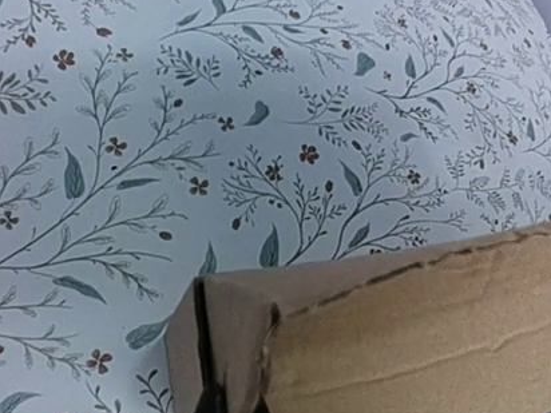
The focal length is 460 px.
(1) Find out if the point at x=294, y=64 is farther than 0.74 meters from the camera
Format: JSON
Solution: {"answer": false}
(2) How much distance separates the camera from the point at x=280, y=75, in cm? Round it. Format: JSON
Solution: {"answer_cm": 36}
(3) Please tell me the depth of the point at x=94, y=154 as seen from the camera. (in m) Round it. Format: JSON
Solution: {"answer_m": 0.28}
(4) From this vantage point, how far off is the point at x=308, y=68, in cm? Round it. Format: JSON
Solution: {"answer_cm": 38}
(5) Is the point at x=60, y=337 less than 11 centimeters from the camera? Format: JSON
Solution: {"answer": false}
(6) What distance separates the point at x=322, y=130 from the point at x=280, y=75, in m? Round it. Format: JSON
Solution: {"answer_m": 0.06}
